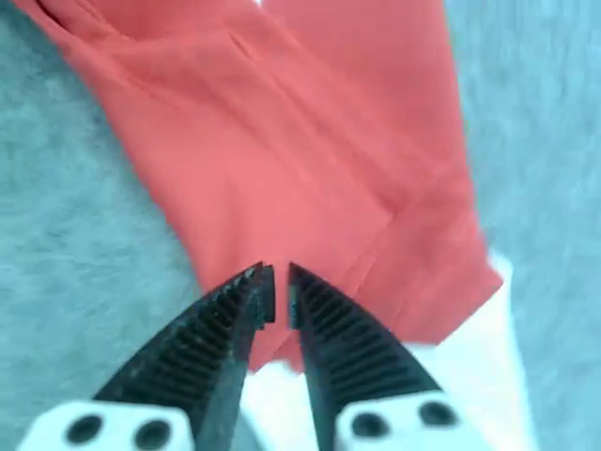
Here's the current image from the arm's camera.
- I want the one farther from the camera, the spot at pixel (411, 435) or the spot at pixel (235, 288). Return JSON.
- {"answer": "spot at pixel (235, 288)"}
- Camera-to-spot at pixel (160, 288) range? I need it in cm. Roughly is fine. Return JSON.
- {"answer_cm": 19}
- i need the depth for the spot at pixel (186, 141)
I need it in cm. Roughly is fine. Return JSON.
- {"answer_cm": 15}
